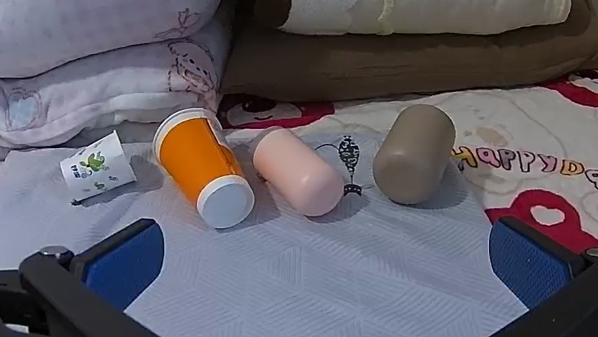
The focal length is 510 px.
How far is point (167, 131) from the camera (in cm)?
56.3
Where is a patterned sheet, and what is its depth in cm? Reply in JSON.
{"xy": [573, 155], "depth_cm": 63.3}
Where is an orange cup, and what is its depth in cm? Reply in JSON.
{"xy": [195, 155], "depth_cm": 52.9}
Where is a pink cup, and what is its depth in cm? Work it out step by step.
Position in the image: (301, 177)
Edges: (280, 193), (315, 152)
Span in the image = sqrt((315 - 280)^2 + (193 - 152)^2) = 54 px
Real span: about 5.6 cm
Depth = focal length * real span / span in the image = 510 * 5.6 / 54 = 52.9 cm
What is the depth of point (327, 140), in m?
0.656
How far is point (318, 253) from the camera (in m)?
0.482
